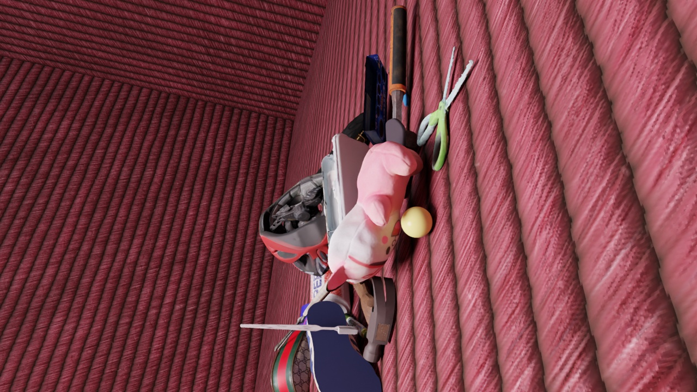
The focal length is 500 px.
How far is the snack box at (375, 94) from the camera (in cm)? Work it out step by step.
Opposite edges: (377, 54), (374, 144)
Physical span across the line of sight ≈ 16.9 cm
Apparent span = sqrt((377 - 374)^2 + (144 - 54)^2) = 90 px
Distance = focal length * physical span / apparent span = 500 * 16.9 / 90 = 93.9 cm
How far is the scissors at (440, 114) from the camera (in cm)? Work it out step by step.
Opposite edges: (469, 60), (436, 171)
Physical span across the line of sight ≈ 15.6 cm
Apparent span = sqrt((469 - 436)^2 + (171 - 60)^2) = 116 px
Distance = focal length * physical span / apparent span = 500 * 15.6 / 116 = 67.2 cm
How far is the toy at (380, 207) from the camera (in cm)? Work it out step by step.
Opposite edges: (395, 142), (333, 289)
Physical span across the line of sight ≈ 21.9 cm
Apparent span = sqrt((395 - 333)^2 + (289 - 142)^2) = 160 px
Distance = focal length * physical span / apparent span = 500 * 21.9 / 160 = 68.4 cm
